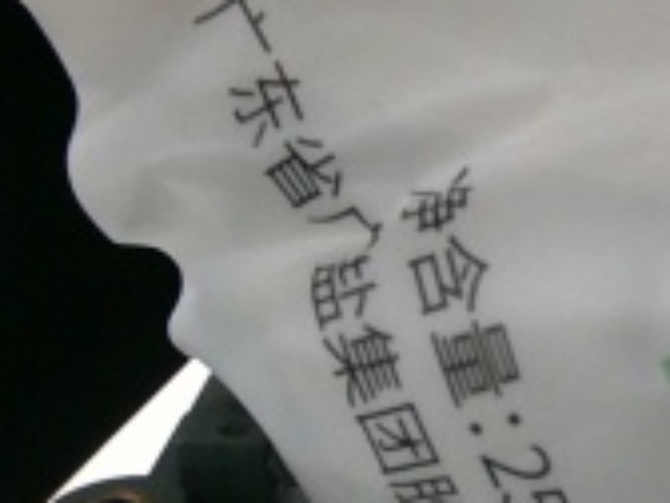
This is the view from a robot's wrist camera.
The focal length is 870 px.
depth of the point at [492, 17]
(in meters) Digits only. 0.067
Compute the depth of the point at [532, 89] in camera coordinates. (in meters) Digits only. 0.065
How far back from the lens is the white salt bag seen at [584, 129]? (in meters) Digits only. 0.062
